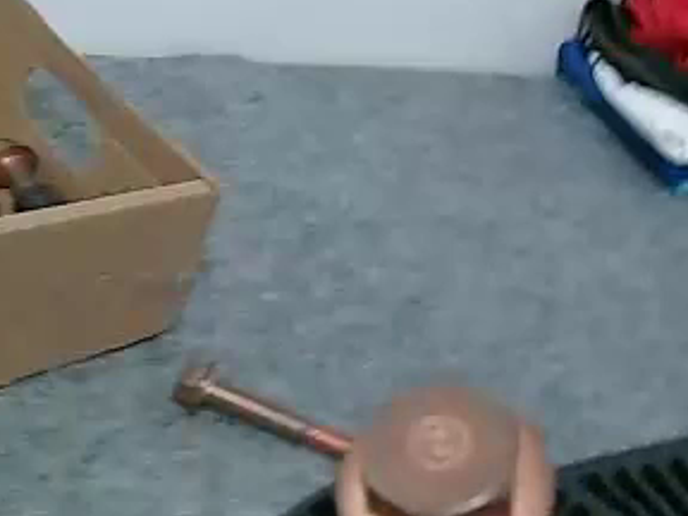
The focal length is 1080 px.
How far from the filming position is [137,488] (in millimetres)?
354

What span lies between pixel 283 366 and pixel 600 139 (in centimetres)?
34.9

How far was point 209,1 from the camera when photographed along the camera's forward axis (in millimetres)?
586

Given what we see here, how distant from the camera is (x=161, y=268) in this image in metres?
0.384

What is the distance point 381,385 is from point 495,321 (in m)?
0.084

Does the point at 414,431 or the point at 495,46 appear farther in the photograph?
the point at 495,46

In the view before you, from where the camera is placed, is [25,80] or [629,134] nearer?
[25,80]

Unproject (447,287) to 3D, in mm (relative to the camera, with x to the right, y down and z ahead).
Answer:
(48, 14, 496)

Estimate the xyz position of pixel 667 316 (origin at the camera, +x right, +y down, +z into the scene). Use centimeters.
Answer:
(16.6, 3.0, 54.0)

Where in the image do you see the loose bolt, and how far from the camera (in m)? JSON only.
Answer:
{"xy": [259, 416], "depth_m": 0.384}

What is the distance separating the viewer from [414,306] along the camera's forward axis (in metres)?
0.477

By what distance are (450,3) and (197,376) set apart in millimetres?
372

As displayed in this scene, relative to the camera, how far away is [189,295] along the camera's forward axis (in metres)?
0.437

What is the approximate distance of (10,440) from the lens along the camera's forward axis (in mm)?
355

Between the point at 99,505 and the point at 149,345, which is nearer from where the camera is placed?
the point at 99,505

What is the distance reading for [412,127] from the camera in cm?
61.3

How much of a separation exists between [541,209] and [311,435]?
0.821 feet

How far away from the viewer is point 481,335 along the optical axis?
0.476m
